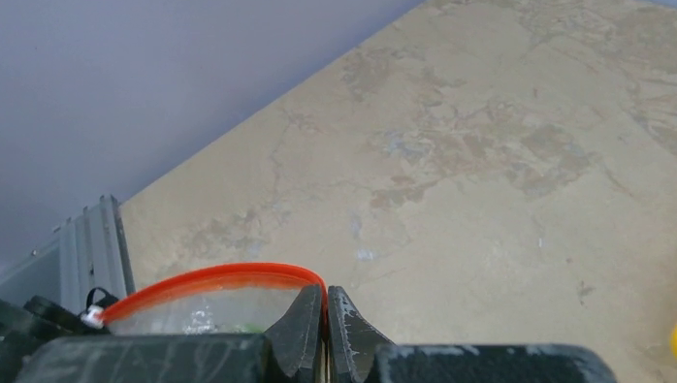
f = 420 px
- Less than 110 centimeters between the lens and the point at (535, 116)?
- yes
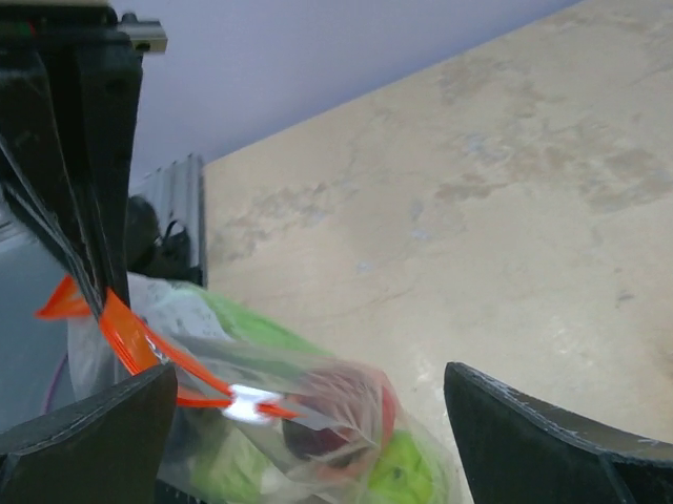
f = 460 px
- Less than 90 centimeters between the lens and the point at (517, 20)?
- yes
